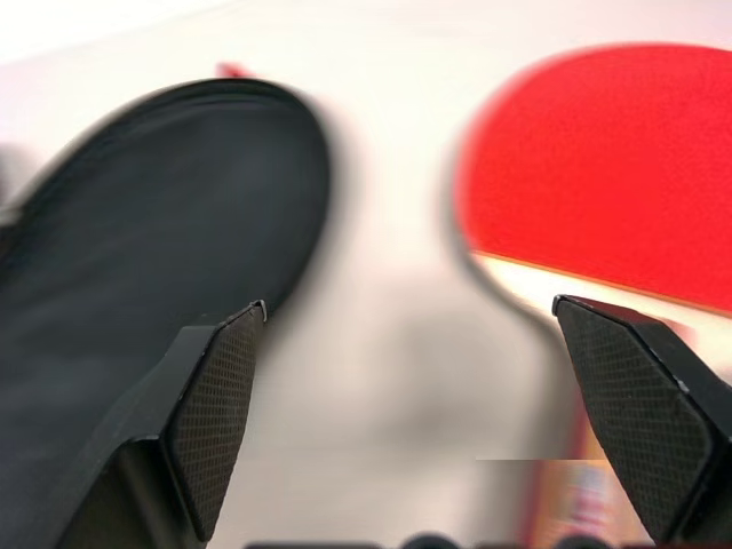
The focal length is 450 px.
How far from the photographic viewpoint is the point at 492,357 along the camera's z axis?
0.583 ft

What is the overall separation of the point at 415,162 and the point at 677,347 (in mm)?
176

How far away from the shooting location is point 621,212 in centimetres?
19.8

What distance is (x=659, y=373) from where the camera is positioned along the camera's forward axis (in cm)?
6.9

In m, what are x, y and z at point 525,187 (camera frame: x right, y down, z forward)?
(0.078, -0.041, 0.211)

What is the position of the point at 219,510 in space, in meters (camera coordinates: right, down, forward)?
(-0.024, 0.040, 0.076)

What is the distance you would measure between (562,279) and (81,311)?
23.0cm

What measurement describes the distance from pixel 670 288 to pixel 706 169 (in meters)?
0.067

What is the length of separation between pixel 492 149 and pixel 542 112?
1.42 inches

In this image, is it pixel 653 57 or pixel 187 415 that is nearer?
pixel 187 415

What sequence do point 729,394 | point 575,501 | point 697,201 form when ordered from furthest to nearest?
point 697,201 > point 575,501 > point 729,394

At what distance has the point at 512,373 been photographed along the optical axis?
0.173m

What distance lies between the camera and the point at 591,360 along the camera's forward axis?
0.091 metres

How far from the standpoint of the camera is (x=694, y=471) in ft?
0.203

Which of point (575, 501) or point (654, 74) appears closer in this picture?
point (575, 501)

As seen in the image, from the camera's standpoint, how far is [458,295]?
0.193m

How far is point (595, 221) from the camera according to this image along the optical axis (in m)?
0.197

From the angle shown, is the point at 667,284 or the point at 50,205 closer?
the point at 667,284

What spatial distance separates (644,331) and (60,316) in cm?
25.4

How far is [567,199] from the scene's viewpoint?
20.5 centimetres

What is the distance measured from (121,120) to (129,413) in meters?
0.281

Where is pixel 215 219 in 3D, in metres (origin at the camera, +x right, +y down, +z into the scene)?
(-0.076, -0.029, 0.237)

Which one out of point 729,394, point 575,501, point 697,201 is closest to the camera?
point 729,394
